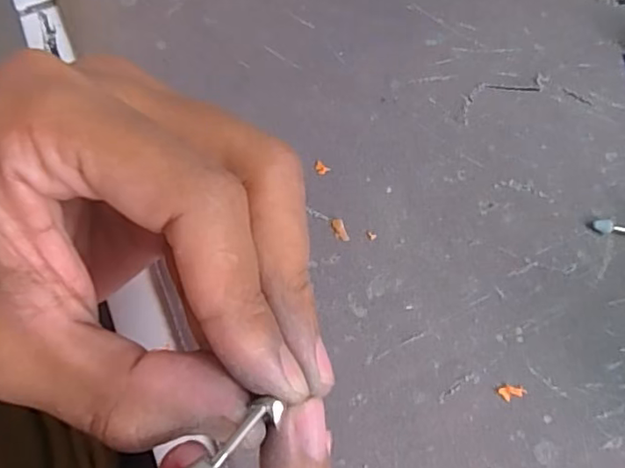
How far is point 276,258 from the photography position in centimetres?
12.0

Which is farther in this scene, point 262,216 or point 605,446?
point 605,446

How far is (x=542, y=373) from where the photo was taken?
0.17 meters

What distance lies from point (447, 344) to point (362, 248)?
0.04 metres

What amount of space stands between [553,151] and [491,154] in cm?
2.2

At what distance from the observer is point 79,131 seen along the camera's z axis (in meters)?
0.11

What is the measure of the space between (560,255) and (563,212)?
15mm

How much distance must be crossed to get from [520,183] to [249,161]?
10.6 cm

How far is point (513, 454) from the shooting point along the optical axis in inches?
6.63

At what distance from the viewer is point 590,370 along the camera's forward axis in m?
0.17

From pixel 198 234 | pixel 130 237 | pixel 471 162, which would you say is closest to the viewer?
pixel 198 234

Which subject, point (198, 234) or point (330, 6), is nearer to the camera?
point (198, 234)

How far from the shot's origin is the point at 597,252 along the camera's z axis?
180 mm

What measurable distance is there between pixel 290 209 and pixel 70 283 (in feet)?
0.17

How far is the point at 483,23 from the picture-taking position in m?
0.20

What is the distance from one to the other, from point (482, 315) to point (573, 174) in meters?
0.06

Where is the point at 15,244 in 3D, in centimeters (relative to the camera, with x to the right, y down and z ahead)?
(-6.1, 0.2, 12.1)

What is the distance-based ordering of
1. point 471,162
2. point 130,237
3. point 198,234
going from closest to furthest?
point 198,234 → point 130,237 → point 471,162

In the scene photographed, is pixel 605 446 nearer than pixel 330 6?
Yes

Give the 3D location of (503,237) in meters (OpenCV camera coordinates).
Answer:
(0.063, 0.001, 0.181)

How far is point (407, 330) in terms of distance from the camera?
0.580ft

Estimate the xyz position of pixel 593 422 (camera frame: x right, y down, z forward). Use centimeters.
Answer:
(8.6, 5.7, 16.9)

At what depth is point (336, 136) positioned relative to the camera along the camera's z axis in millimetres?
191
